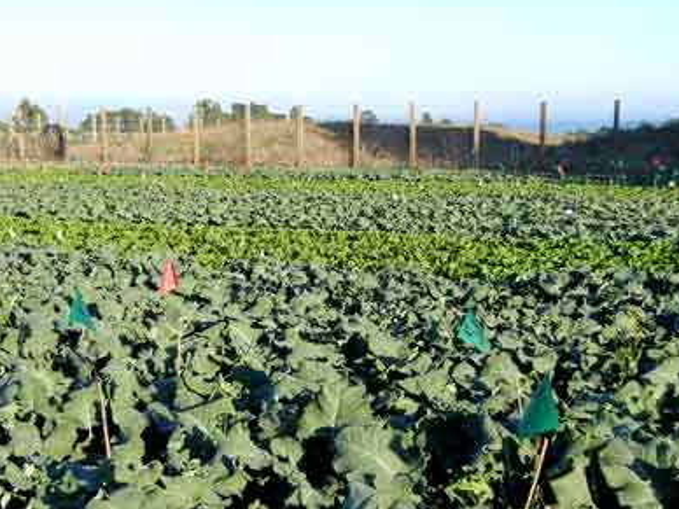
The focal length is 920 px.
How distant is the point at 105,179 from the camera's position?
3177cm

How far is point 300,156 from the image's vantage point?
120ft

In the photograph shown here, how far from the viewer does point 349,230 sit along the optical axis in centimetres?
1729

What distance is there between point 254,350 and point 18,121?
1628 inches

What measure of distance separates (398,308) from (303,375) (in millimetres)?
3248

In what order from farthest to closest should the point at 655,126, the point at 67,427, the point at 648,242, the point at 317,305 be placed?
the point at 655,126 > the point at 648,242 > the point at 317,305 > the point at 67,427

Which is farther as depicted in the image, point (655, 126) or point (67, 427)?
point (655, 126)

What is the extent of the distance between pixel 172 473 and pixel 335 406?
2.92 ft

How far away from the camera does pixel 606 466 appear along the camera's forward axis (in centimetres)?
384

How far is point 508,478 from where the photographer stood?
4.15 metres

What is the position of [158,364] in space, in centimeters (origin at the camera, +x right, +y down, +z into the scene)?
(-125, 76, 628)

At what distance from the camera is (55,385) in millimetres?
5767

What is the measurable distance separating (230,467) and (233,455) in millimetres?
84

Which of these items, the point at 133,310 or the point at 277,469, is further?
the point at 133,310

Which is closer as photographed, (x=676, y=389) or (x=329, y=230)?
(x=676, y=389)

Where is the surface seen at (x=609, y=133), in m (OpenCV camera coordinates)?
(11.58, -5.13, 39.86)

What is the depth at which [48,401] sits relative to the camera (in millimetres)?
5465

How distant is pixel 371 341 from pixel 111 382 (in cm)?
178

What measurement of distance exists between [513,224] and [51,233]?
27.8ft

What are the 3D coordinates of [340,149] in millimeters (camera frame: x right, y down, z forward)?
(37, -4892, 43523)

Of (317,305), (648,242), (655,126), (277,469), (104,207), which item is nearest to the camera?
(277,469)

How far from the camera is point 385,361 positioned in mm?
6266

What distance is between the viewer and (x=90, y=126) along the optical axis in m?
56.3
